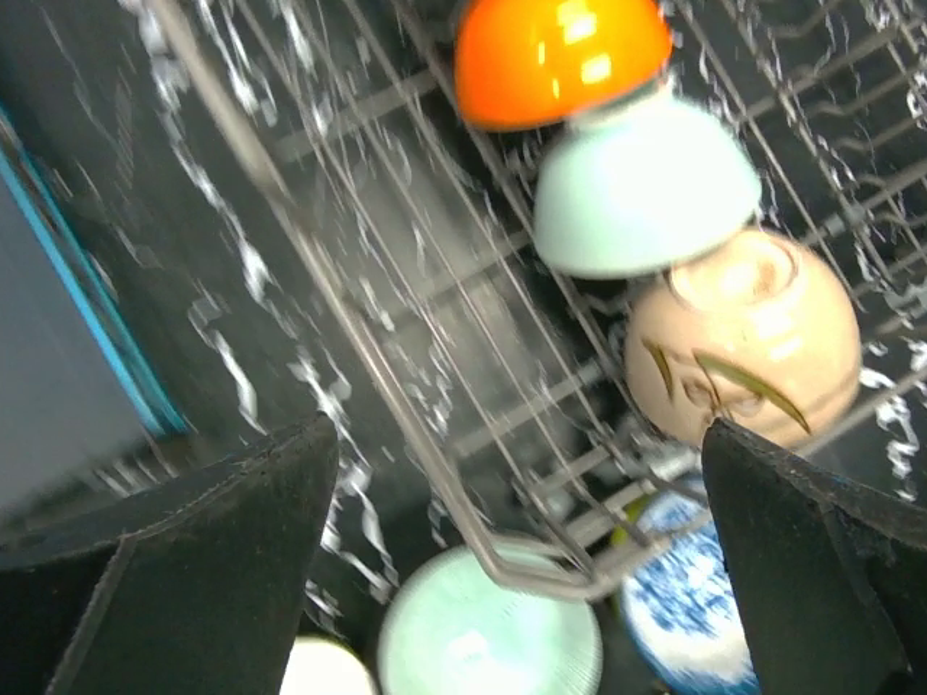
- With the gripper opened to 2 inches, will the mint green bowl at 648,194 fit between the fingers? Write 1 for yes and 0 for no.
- 0
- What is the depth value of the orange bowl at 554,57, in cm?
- roughly 29.0 centimetres
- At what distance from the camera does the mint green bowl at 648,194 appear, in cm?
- roughly 28.4 centimetres
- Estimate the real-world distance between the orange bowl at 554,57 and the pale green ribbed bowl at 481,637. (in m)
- roughly 0.296 metres
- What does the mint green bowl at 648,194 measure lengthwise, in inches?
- roughly 4.2 inches
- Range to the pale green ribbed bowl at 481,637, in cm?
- roughly 33.4 centimetres
